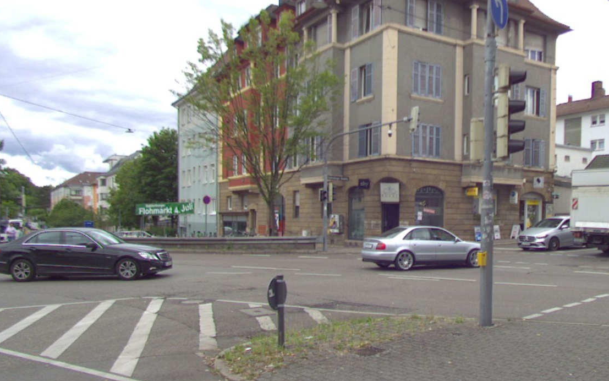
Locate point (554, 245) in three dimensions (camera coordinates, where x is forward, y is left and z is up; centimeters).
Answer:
(2331, -1118, -236)

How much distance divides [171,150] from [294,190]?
3470cm

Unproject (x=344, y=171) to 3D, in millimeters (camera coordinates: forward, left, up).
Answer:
(32264, -2379, 1060)

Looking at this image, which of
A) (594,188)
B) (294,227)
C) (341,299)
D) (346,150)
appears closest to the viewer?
(341,299)

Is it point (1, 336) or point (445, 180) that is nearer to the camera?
point (1, 336)

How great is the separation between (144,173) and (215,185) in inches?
777

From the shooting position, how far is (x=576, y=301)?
9645 millimetres

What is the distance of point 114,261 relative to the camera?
1573 centimetres

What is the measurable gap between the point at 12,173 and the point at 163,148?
30.0 metres

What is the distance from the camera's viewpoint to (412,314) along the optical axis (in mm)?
9764

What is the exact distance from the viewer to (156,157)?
69.2 metres

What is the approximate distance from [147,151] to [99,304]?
59.5 m

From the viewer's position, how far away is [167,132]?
70.8 m

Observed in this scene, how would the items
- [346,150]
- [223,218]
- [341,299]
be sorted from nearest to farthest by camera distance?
[341,299] → [346,150] → [223,218]

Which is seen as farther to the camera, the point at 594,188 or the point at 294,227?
the point at 294,227

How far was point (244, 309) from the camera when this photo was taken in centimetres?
1073

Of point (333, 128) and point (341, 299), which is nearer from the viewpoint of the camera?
point (341, 299)

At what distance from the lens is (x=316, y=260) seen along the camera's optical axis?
23.4m

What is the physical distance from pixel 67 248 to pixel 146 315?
662 centimetres

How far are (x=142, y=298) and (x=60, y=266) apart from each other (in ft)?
14.1

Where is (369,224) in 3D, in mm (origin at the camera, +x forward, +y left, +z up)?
(29713, -3565, -1824)

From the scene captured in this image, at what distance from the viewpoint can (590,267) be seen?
57.7ft

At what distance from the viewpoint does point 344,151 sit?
1272 inches
